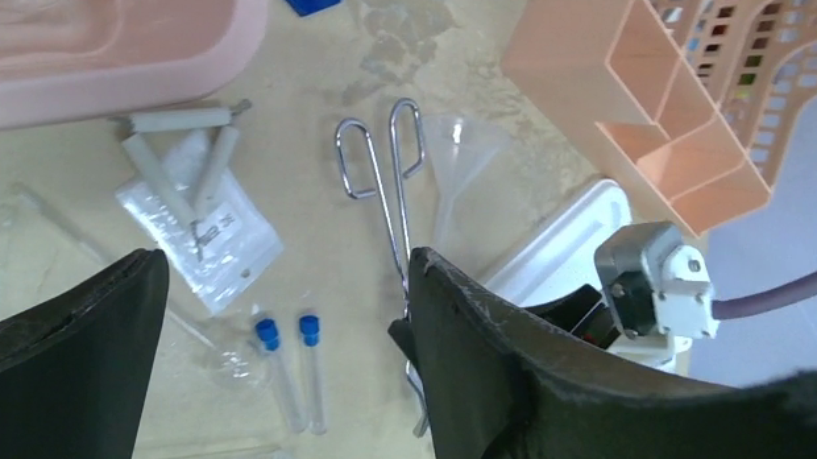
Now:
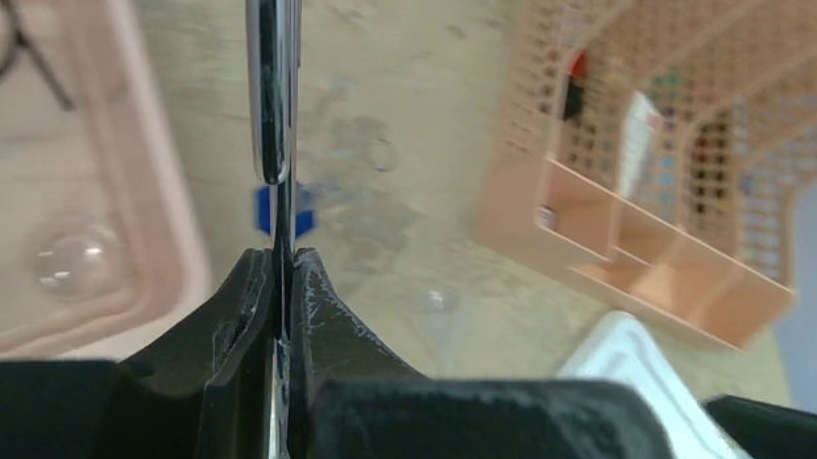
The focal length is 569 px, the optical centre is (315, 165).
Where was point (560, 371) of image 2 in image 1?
[542, 229]
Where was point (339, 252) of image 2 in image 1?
[360, 43]
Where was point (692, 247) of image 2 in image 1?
[715, 129]
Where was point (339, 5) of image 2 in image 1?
out of view
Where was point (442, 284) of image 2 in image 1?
[457, 111]
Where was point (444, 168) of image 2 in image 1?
out of view
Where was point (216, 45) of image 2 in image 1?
out of view
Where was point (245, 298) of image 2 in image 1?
on the gripper
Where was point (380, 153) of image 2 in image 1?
out of view
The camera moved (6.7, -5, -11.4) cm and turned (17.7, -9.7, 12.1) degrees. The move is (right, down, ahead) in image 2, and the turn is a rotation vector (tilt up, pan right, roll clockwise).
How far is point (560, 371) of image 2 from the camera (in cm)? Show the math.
Same point in image 1: (542, 229)
Lens distortion: small
Without the rotation = (542, 229) rotated by (-17.7, 9.7, -12.1) degrees = (718, 363)
Parallax in x = 718 - 560 = 158 px
Pixels from centre = 718 - 315 = 403 px
Depth = (focal length × move right - pixels from centre × move ahead) / parallax = (569 × 6.7 - 403 × (-11.4)) / 158 = (3812.3 - (-4594.2)) / 158 = 8406.5 / 158 = 53.2 cm
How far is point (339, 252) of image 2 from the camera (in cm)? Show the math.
Same point in image 1: (360, 43)
Lens distortion: small
Without the rotation = (360, 43) rotated by (-17.7, 9.7, -12.1) degrees = (449, 202)
Parallax in x = 449 - 339 = 110 px
Pixels from centre = 449 - 315 = 134 px
Depth = (focal length × move right - pixels from centre × move ahead) / parallax = (569 × 6.7 - 134 × (-11.4)) / 110 = (3812.3 - (-1527.6)) / 110 = 5339.9 / 110 = 48.5 cm
